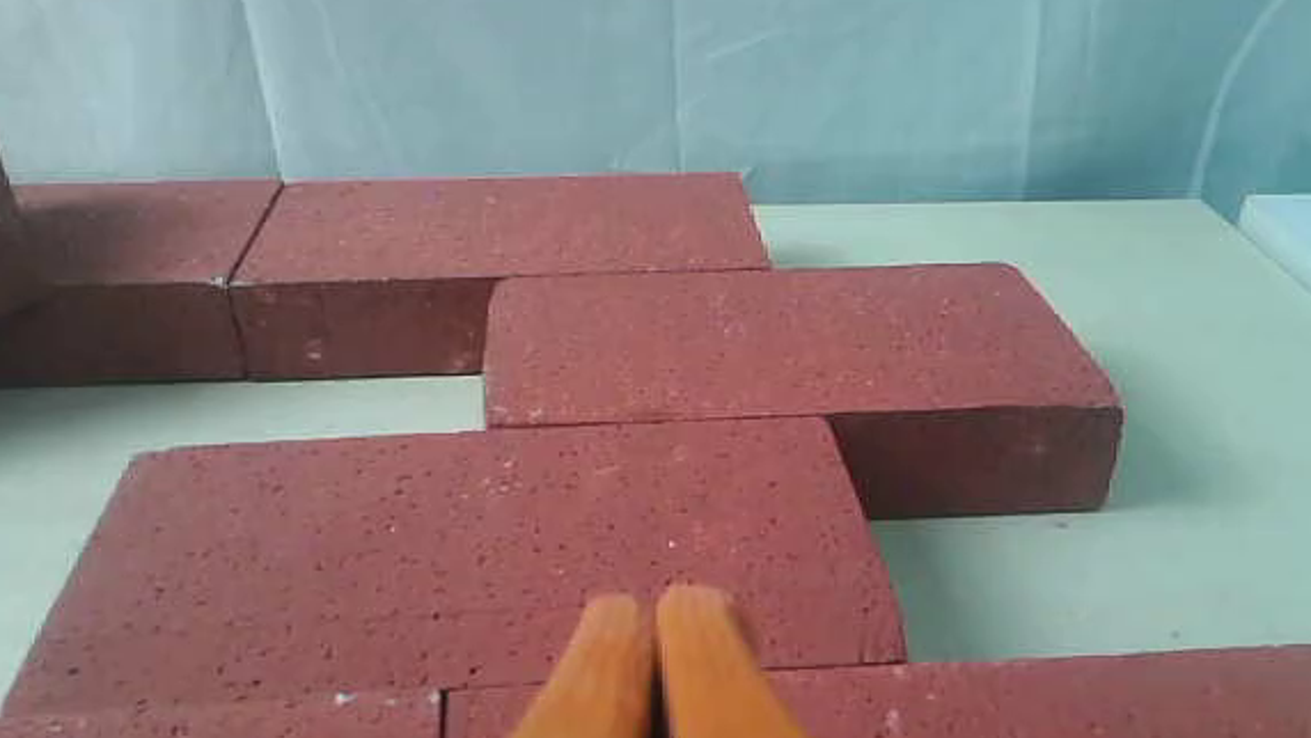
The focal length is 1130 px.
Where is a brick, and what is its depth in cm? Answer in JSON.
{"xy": [489, 548], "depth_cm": 33.8}
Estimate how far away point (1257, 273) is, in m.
0.61
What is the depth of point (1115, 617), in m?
0.39
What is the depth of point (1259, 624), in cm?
38.4
